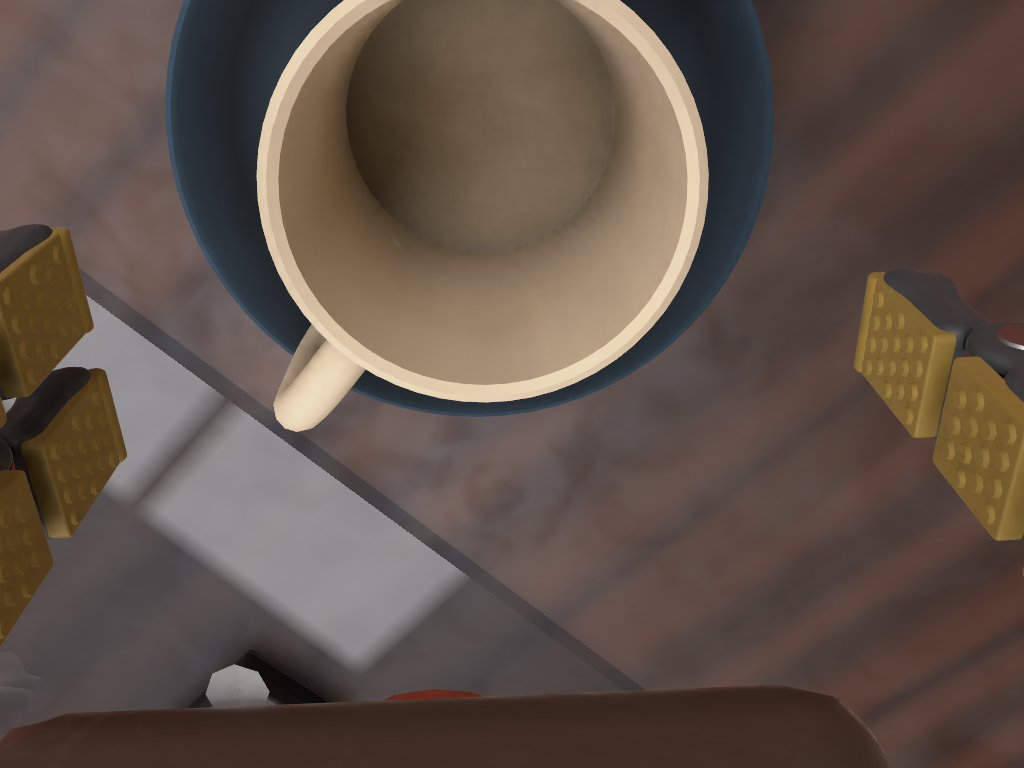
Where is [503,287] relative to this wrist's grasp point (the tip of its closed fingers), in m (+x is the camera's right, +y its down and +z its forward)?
(0.003, -0.016, 0.083)

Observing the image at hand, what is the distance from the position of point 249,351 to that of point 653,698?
11.69 inches

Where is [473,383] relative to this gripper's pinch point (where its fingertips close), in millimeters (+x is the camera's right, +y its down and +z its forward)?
(-3, 9, 32)

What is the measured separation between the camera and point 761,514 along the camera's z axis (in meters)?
0.34

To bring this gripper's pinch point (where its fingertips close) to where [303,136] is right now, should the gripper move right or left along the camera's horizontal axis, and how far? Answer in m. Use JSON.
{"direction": "left", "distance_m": 0.038}

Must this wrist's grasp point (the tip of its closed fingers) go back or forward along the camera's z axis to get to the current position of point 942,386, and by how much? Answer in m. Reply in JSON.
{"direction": "back", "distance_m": 0.023}

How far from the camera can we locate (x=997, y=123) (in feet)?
0.92

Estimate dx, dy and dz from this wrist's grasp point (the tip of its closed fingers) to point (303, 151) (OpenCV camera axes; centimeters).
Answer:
(-3.9, -4.0, 3.6)

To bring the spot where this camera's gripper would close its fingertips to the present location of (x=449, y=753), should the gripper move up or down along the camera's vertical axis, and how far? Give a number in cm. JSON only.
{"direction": "down", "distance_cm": 2.1}

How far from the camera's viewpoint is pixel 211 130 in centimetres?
24.8

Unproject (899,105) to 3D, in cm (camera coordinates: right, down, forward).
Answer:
(11.2, -8.0, 27.8)

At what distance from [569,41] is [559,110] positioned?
0.02 m

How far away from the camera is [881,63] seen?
27.2 cm

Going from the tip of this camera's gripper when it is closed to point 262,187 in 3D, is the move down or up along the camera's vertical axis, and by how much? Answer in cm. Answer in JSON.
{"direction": "up", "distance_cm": 2.8}

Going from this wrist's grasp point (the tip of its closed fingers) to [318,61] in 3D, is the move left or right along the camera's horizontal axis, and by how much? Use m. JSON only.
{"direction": "left", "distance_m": 0.030}

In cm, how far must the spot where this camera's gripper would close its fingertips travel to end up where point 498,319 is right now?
6.4

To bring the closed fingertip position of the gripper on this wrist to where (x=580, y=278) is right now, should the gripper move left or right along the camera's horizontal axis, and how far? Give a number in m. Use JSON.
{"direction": "right", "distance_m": 0.022}

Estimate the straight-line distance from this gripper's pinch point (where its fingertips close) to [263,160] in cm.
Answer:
5.3

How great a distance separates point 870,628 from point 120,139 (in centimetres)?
31.5

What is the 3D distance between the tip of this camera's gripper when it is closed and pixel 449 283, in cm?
8.6
